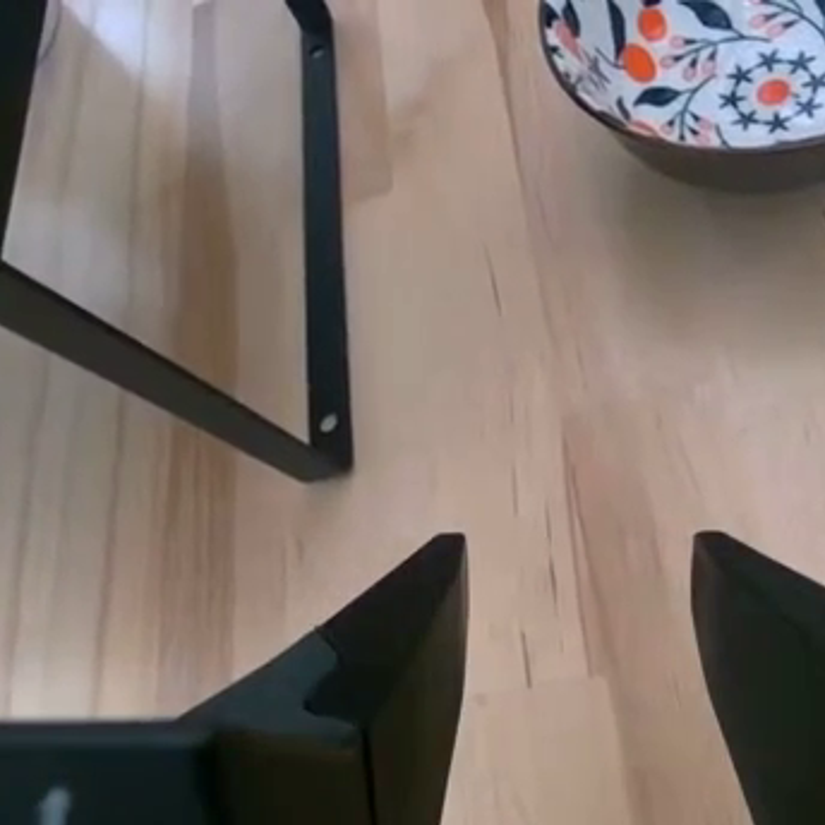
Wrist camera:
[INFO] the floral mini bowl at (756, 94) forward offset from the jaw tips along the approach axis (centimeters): 16
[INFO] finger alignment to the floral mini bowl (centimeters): right by 6 / up by 7
